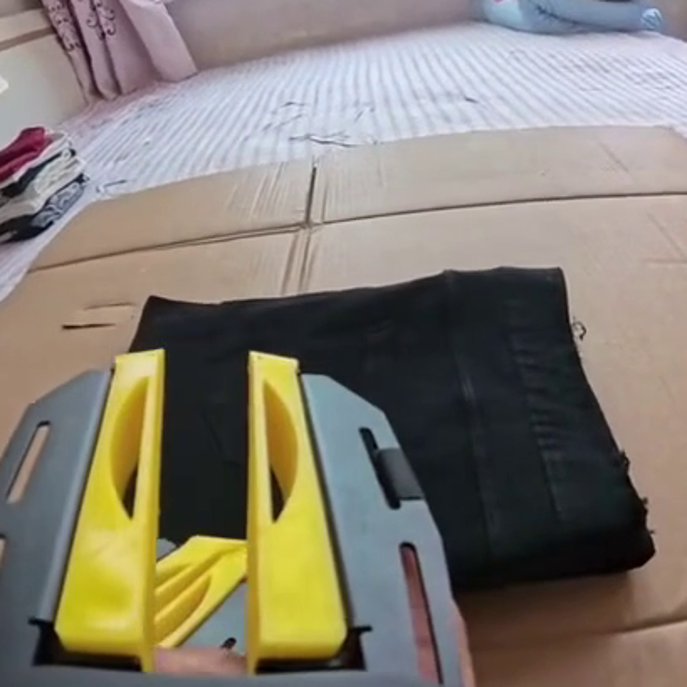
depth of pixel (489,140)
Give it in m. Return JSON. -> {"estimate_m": 0.728}
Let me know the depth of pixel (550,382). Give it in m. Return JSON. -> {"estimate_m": 0.303}
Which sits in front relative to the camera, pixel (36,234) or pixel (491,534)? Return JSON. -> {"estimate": "pixel (491,534)"}
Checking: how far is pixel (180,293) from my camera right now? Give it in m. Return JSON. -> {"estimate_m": 0.533}
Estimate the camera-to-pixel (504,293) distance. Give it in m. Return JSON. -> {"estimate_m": 0.351}
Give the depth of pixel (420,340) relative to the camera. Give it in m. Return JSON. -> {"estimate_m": 0.349}
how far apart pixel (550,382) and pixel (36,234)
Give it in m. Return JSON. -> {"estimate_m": 0.965}
